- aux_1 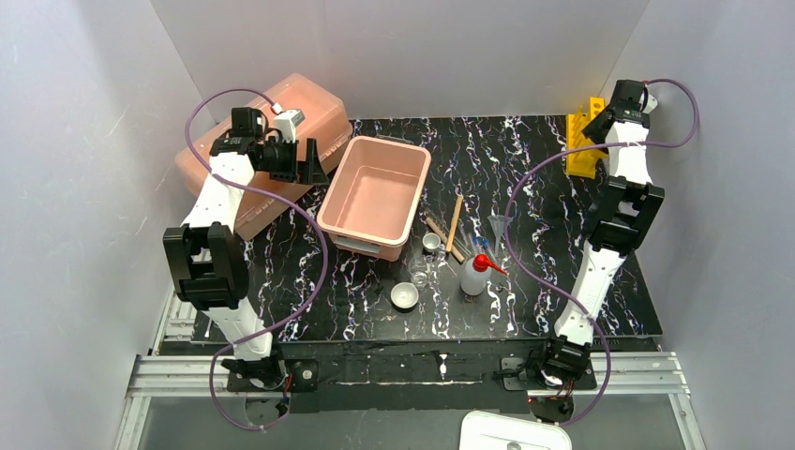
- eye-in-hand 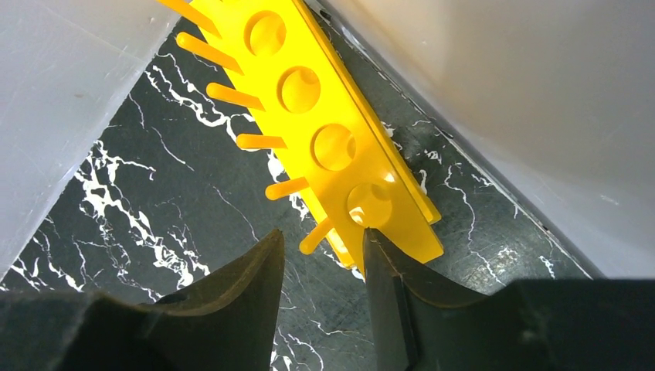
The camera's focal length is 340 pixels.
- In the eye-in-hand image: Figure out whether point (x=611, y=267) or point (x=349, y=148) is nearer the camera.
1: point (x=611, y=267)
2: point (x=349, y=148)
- 2: point (x=349, y=148)
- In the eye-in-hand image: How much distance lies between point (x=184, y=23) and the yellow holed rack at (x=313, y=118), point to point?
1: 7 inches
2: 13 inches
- 1: 7 inches
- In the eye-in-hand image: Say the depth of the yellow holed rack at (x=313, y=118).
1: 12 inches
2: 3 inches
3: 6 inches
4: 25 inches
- 3: 6 inches
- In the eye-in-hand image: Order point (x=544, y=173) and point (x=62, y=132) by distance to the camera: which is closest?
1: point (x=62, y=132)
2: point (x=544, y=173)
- 2: point (x=544, y=173)
